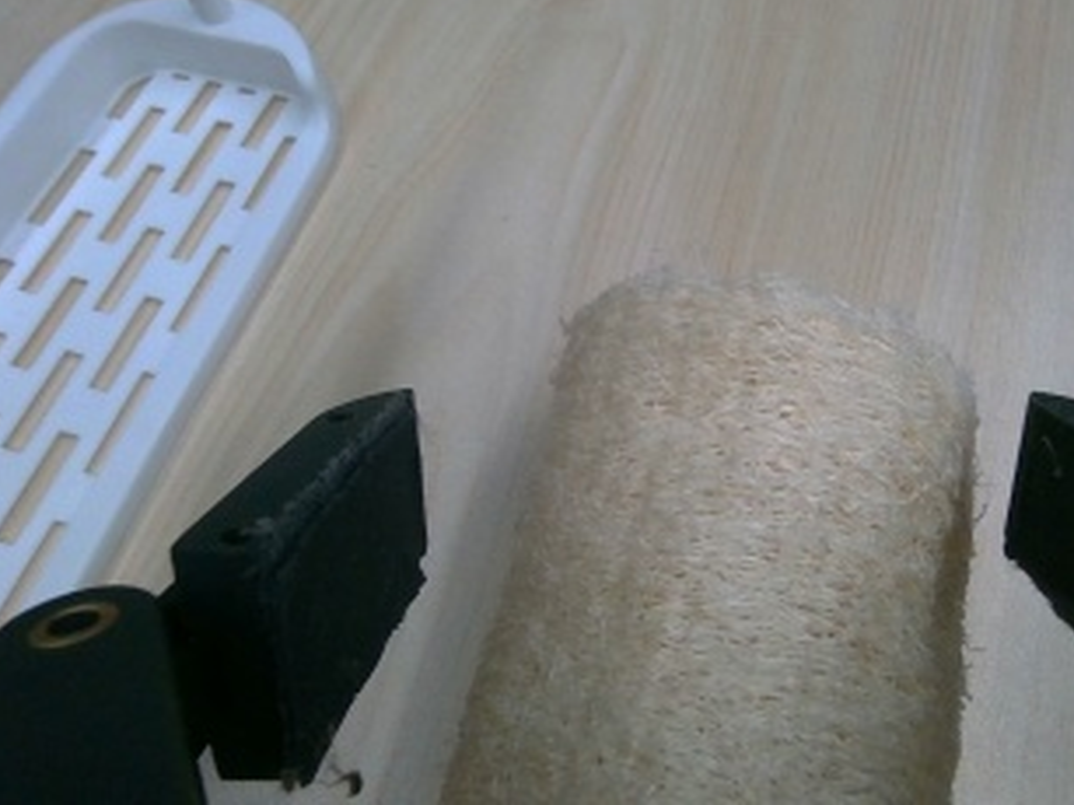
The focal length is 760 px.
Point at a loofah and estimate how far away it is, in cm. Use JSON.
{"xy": [725, 666], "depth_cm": 7.9}
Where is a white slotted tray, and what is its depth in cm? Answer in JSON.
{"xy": [103, 225], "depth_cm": 16.8}
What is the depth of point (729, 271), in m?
0.167
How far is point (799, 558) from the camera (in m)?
0.084
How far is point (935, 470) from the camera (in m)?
0.094
